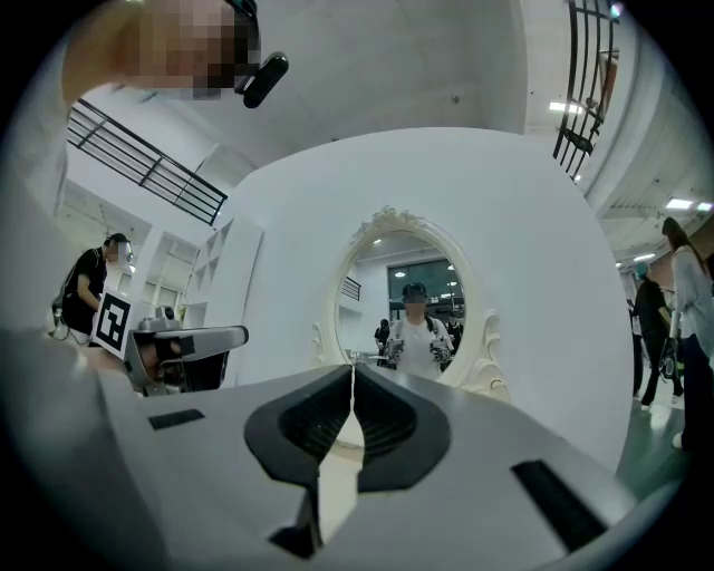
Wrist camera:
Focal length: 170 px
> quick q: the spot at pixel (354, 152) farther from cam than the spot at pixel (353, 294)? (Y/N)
Y
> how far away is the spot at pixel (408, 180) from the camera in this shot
That's 70.5 cm.
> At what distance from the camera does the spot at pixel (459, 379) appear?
Approximately 36.7 cm.
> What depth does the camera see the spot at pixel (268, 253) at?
About 107.7 cm from the camera.
